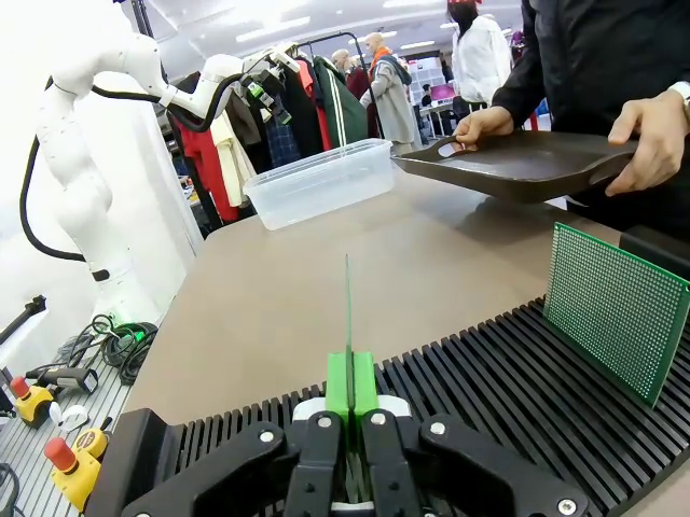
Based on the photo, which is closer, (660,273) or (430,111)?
(660,273)

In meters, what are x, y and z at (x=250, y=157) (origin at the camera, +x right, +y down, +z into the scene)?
(-0.494, -0.577, 1.937)

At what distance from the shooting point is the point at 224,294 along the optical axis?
542mm

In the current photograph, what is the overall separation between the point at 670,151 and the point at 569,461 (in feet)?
1.127

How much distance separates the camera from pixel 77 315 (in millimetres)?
1695

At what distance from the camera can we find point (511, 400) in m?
0.213

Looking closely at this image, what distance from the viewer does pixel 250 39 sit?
4726 millimetres

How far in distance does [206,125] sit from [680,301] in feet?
3.044

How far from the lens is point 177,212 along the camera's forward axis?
202.2cm

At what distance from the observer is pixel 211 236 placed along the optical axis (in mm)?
934

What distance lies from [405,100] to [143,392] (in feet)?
10.773

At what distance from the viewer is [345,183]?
2.541 feet

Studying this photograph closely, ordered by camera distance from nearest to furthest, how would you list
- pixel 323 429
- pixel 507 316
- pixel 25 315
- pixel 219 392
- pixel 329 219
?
pixel 323 429, pixel 507 316, pixel 219 392, pixel 329 219, pixel 25 315

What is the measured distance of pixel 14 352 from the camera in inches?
30.71

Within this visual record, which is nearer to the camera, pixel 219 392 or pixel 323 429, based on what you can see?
pixel 323 429

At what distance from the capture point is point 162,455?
0.777 feet

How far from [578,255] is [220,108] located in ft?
2.962

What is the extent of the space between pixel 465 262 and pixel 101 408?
65.1 centimetres

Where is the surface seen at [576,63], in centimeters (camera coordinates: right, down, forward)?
(36.5, -32.5, 47.9)

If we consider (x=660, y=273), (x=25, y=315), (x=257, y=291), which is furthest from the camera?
(x=25, y=315)

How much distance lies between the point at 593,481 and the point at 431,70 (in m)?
8.502

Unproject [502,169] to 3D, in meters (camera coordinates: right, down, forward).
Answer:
(0.233, -0.147, 0.533)

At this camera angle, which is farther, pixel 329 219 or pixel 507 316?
pixel 329 219
